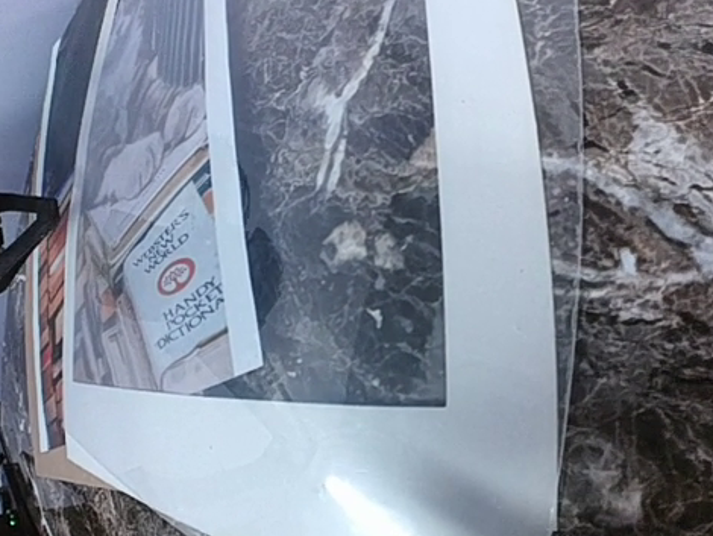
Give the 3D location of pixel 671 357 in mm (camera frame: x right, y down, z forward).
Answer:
(57, 16, 82)

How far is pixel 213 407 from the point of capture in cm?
16.7

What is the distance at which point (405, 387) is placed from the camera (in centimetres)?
12.1

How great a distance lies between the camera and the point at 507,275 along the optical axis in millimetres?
106

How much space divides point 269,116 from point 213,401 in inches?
3.85

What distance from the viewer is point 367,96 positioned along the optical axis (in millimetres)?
141

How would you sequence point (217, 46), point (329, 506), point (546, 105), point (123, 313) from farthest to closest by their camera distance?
1. point (123, 313)
2. point (217, 46)
3. point (329, 506)
4. point (546, 105)

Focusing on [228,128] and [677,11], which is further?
[228,128]

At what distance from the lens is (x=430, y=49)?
128 millimetres

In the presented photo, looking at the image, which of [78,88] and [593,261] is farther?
[78,88]

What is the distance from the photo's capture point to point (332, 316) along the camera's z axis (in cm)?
14.0

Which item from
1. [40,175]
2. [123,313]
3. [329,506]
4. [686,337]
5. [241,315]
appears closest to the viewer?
[686,337]

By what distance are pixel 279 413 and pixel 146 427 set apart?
3.41 inches

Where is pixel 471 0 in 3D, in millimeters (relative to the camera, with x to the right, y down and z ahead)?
(28, -69, 120)

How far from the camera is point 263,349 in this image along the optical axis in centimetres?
15.7

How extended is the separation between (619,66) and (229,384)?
0.142 m

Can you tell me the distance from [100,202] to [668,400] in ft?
0.917

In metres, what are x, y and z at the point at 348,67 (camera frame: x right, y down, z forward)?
(-0.003, -0.060, 0.148)

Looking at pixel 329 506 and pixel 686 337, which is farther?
pixel 329 506

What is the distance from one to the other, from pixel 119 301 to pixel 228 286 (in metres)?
0.098

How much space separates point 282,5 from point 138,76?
0.119 metres

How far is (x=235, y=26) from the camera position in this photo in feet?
0.641

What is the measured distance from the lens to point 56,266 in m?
0.323
